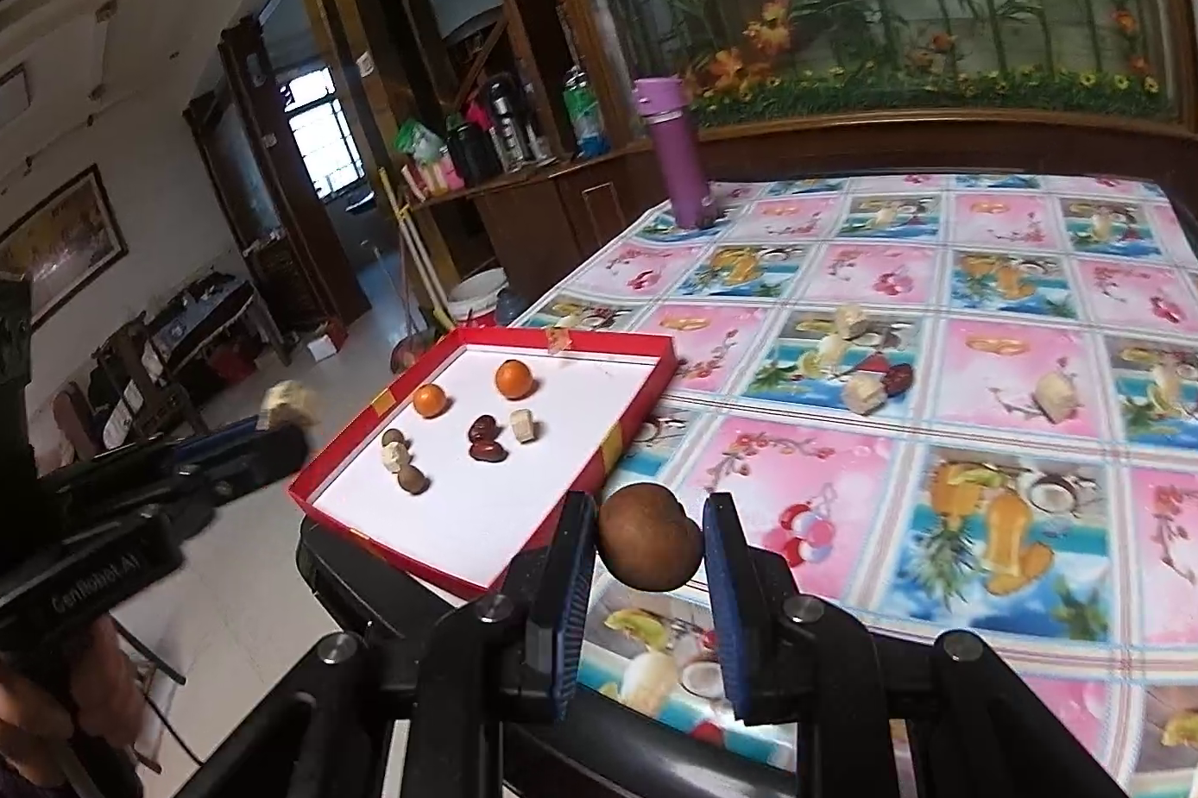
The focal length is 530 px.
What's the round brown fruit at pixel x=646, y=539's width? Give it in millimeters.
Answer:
Maybe 21 mm.
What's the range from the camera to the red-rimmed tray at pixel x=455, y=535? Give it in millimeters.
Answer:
Close to 333 mm.
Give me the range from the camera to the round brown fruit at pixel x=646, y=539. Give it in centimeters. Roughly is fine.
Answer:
Around 11 cm.
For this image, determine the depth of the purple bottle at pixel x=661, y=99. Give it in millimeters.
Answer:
Around 634 mm.
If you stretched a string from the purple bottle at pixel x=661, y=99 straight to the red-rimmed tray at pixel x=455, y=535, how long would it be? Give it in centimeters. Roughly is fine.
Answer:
57 cm or so.
